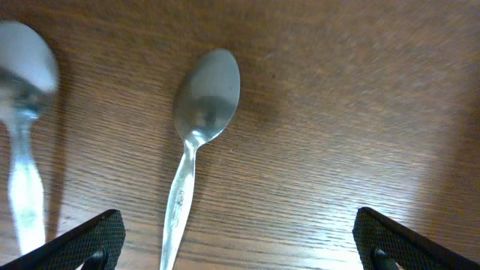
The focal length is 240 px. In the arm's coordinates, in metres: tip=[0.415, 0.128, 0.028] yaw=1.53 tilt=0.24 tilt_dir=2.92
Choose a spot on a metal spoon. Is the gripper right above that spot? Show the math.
Metal spoon: at (208, 92)
Spot straight below the gripper: (235, 182)
Error right in the image ≈ -0.012 m
Error up in the image ≈ 0.049 m
Image right, in the arm's axes = (cos(yaw), sin(yaw)) = (cos(1.53), sin(1.53)) = (0.041, 0.999)
Image up, in the arm's axes = (-sin(yaw), cos(yaw)) = (-0.999, 0.041)
Move = error right · image right + error up · image up = -0.012 · (0.041, 0.999) + 0.049 · (-0.999, 0.041) = (-0.049, -0.010) m
Goal = tip + move = (0.415, 0.128) + (-0.049, -0.010) = (0.366, 0.118) m
Length of the move = √((-0.049)² + (-0.010)²) = 0.050 m
Lined up (within 0.02 m)? 0.050 ≥ 0.02, so no
